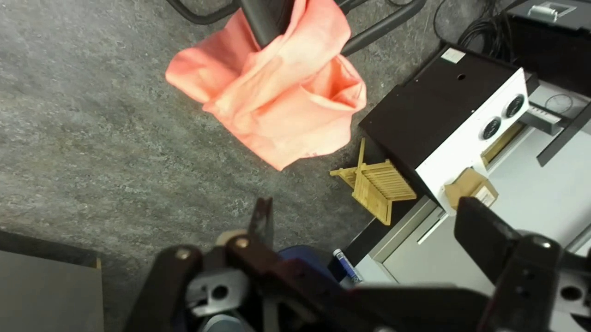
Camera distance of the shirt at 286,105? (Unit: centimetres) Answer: 31.8 cm
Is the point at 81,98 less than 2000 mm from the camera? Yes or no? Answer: yes
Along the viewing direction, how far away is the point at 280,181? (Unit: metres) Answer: 1.794 m
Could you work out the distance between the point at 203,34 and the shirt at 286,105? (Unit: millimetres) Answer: 1047 mm
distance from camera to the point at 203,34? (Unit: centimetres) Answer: 122.0 cm
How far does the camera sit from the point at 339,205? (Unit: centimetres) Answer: 213.1 cm
